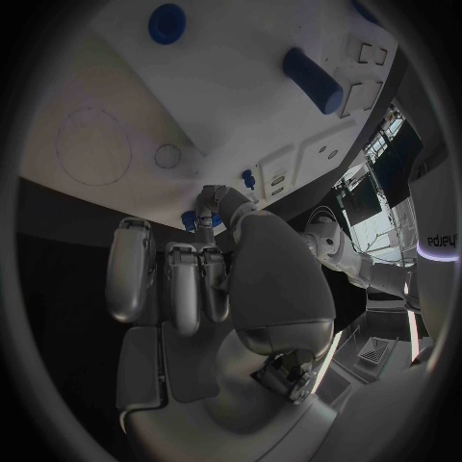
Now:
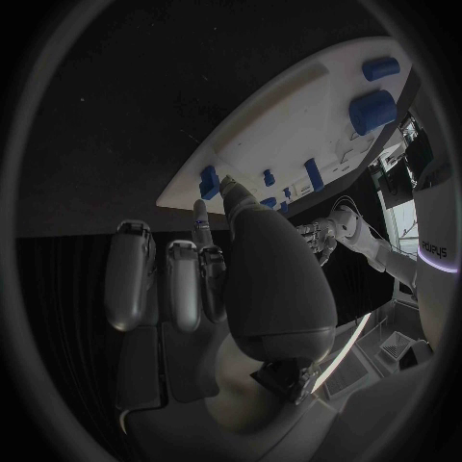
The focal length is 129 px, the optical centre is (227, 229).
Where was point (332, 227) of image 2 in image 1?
[313, 244]
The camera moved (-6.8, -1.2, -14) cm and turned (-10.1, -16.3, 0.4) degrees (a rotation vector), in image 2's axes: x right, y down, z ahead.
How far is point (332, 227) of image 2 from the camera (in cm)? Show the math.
Match in image 1: (313, 244)
Lens distortion: too large to triangulate
Depth by eye ≈ 34.4 cm
